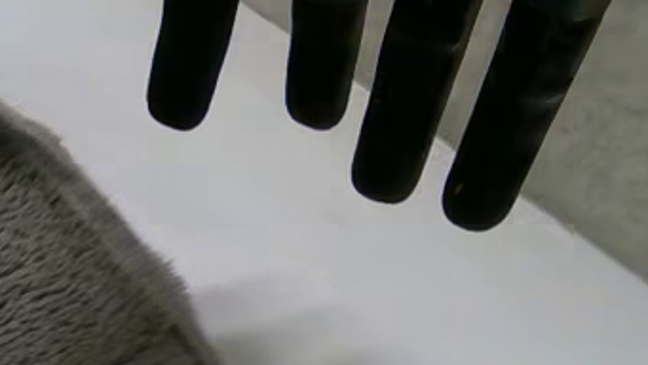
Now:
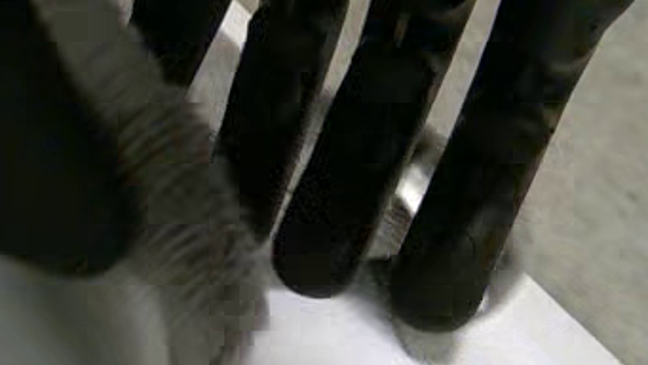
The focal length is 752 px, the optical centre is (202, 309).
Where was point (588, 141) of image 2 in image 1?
out of view
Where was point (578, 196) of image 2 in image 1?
out of view
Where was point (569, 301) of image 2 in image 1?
out of view
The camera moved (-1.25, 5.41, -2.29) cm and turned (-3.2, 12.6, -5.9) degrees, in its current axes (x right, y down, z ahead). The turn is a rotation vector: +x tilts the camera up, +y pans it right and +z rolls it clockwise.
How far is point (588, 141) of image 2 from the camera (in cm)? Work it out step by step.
Same point in image 1: out of view, so can't triangulate
Estimated depth: about 51.9 cm
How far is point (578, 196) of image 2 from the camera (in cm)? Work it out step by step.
Same point in image 1: out of view, so can't triangulate
Estimated depth: about 52.7 cm
